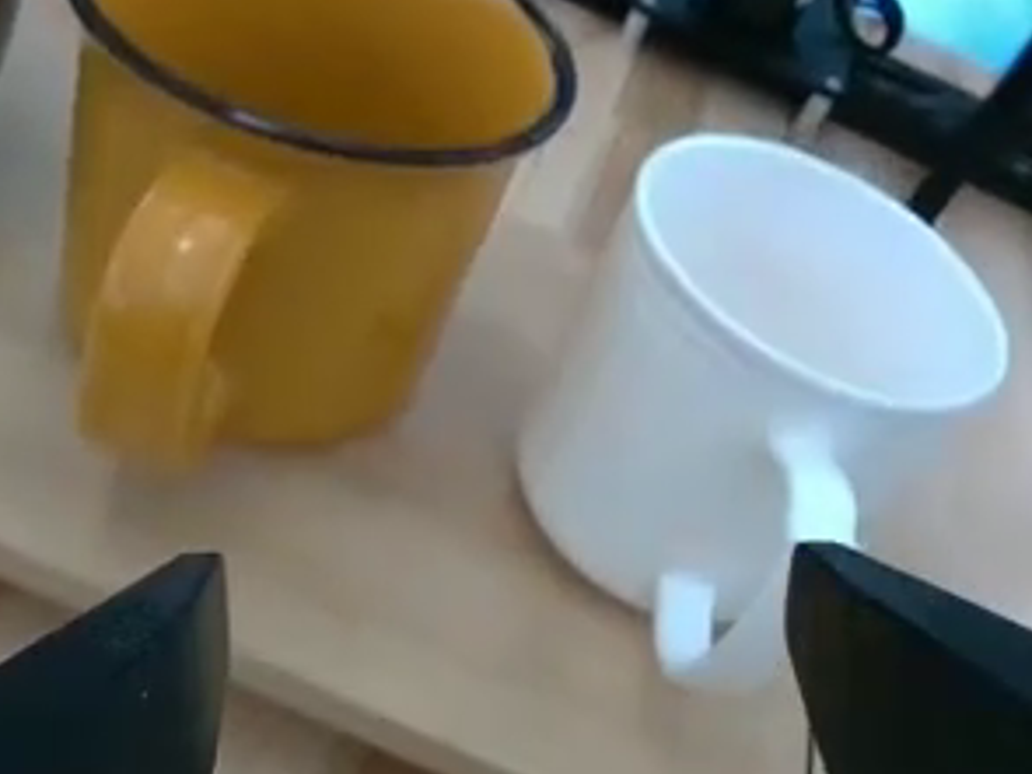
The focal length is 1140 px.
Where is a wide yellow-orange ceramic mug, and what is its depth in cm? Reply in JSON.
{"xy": [323, 71], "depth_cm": 29.8}
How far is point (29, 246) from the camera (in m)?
0.307
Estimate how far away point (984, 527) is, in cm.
41.7
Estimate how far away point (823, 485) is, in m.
0.220
